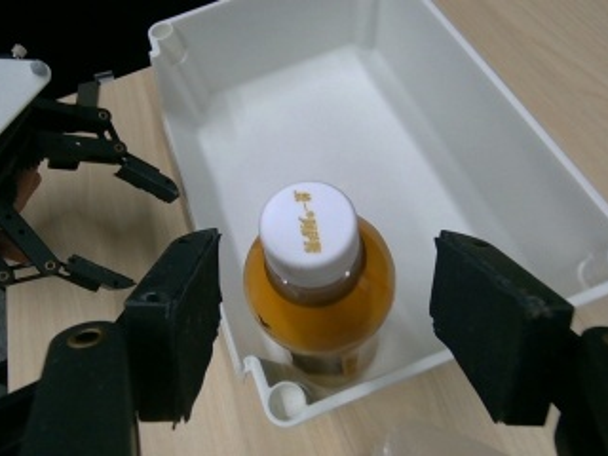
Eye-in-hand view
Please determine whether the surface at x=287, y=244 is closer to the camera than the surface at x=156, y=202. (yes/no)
Yes

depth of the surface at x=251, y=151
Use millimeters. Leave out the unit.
346

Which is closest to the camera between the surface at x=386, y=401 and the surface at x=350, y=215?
surface at x=350, y=215

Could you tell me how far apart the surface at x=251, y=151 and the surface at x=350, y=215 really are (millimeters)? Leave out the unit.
240

